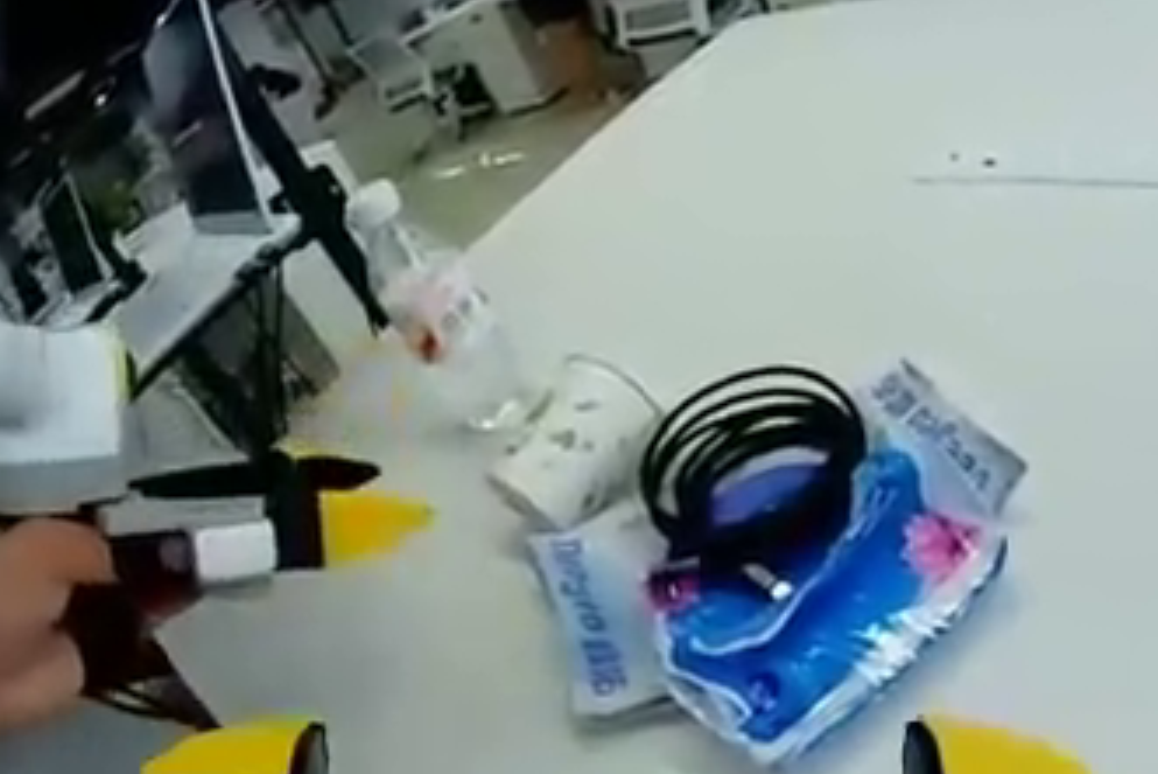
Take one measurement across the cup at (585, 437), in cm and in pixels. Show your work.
Physical span ≈ 8.5 cm
Opposite edges: (531, 519), (627, 377)
Apparent span = √((627 − 531)² + (519 − 377)²) = 171 px
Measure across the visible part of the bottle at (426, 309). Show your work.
Physical span ≈ 5.5 cm
Opposite edges: (395, 328), (474, 282)
Apparent span = √((474 − 395)² + (328 − 282)²) = 91 px
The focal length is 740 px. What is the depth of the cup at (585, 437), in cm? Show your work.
Distance from the camera = focal length × physical span / apparent span = 740 × 8.5 / 171 = 36.8 cm
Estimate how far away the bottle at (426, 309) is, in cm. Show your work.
Distance from the camera = focal length × physical span / apparent span = 740 × 5.5 / 91 = 44.7 cm
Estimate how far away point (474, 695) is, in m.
0.329
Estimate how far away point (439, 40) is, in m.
4.298
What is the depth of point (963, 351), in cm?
36.2
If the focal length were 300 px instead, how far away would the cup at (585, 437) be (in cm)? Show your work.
Distance from the camera = focal length × physical span / apparent span = 300 × 8.5 / 171 = 14.9 cm
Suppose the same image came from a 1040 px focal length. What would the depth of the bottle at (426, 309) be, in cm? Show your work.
Distance from the camera = focal length × physical span / apparent span = 1040 × 5.5 / 91 = 62.9 cm
